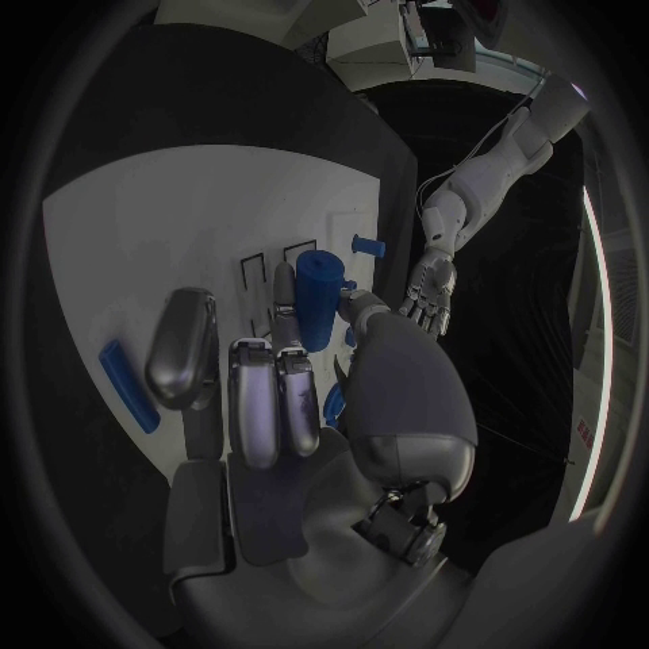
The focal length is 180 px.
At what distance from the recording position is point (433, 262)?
1.002 feet

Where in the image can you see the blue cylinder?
[319, 298]

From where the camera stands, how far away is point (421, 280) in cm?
31.4

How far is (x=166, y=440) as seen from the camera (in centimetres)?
10.0

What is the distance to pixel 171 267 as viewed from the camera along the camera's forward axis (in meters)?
0.087

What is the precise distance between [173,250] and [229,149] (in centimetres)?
6.7

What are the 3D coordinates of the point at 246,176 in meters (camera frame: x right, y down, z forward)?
(-0.054, -0.087, 0.111)

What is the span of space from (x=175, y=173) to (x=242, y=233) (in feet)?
0.194

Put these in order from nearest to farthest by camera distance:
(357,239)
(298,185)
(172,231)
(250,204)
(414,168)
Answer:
(172,231)
(250,204)
(298,185)
(357,239)
(414,168)

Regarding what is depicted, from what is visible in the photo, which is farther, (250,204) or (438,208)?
(438,208)

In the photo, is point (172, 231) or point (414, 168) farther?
point (414, 168)

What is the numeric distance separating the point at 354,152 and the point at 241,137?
16.5 centimetres

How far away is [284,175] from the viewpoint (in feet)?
0.444

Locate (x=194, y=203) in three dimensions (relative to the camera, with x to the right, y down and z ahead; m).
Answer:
(-0.079, -0.060, 0.089)

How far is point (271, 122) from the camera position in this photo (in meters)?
0.110

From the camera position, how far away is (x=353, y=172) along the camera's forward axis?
20.8 centimetres

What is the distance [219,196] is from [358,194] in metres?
0.195

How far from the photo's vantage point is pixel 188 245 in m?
0.093
